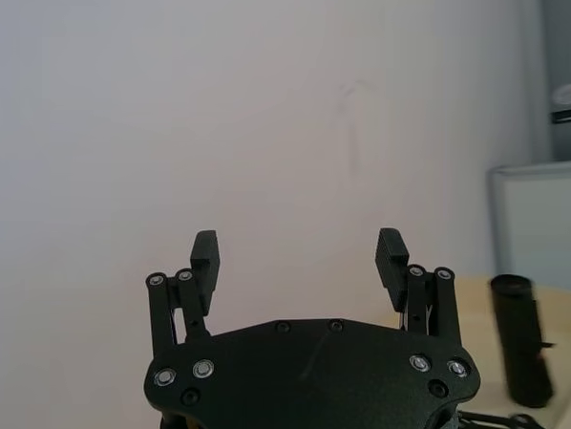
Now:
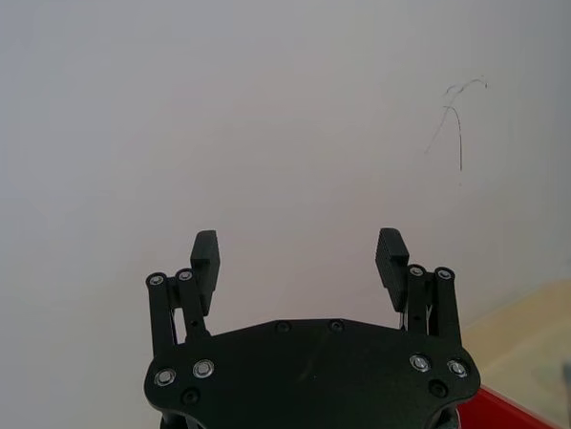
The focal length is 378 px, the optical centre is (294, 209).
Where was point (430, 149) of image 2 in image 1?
[320, 152]
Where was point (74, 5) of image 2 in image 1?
out of view
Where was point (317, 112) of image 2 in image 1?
[188, 110]
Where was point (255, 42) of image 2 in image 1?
[102, 23]
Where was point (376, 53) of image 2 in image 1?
[257, 47]
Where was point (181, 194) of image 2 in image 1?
[1, 212]
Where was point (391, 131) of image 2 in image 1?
[276, 133]
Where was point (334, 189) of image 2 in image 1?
[212, 199]
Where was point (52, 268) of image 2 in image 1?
out of view
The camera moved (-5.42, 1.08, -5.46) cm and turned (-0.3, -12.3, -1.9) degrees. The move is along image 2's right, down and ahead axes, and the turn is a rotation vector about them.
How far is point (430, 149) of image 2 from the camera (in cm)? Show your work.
In image 1: (320, 152)
Lens distortion: small
Without the rotation = (320, 152) rotated by (0.3, 12.3, 1.9) degrees = (406, 150)
Parallax in x = 406 - 430 = -24 px
Pixels from centre = 406 - 294 = 112 px
Depth = (focal length * move right - pixels from centre * move ahead) / parallax = (378 * (-5.42) - 112 * (-5.46)) / (-24) = (-2048.76 - (-611.52)) / (-24) = -1437.24 / (-24) = 59.9 cm
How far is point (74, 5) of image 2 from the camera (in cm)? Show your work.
In image 1: out of view, so can't triangulate
Estimated depth ≈ 37.1 cm
